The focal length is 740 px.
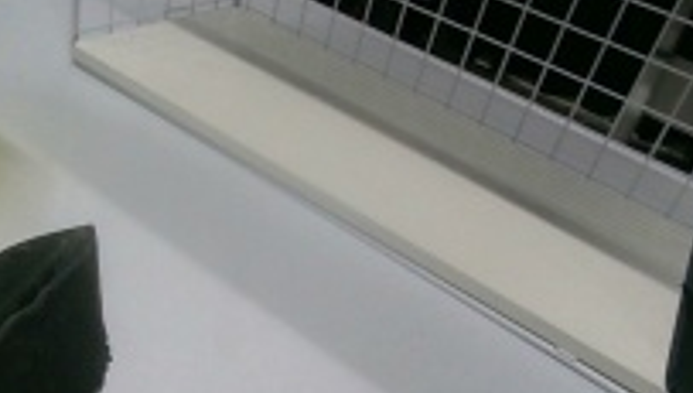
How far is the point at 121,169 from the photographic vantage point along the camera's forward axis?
376 millimetres

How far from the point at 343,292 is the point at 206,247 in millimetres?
66

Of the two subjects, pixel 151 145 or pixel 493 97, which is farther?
pixel 493 97

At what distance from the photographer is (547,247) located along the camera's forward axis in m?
0.386

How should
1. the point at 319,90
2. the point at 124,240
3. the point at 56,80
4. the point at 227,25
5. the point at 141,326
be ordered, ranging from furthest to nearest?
the point at 227,25, the point at 319,90, the point at 56,80, the point at 124,240, the point at 141,326

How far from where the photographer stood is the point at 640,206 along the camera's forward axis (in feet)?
1.472

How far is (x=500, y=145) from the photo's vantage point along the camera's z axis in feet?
1.547

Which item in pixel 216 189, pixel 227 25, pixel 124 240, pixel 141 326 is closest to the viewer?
pixel 141 326

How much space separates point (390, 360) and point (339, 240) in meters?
0.081

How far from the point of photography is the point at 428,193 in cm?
40.4

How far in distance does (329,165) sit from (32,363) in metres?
0.331

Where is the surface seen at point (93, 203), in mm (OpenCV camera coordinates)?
(-120, 3, 348)

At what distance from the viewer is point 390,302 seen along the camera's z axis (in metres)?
0.340

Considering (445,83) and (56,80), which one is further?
(445,83)

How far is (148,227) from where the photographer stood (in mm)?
343

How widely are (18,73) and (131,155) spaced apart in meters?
0.103

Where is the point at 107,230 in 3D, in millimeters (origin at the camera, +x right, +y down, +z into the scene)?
(-109, 16, 333)

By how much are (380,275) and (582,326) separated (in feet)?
0.310

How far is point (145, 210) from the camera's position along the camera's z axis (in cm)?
35.2

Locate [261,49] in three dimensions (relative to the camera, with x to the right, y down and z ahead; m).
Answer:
(-0.058, -0.099, 0.508)

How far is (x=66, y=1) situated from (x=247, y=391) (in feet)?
1.221

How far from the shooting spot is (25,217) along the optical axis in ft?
1.076

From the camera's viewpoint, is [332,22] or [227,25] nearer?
[227,25]
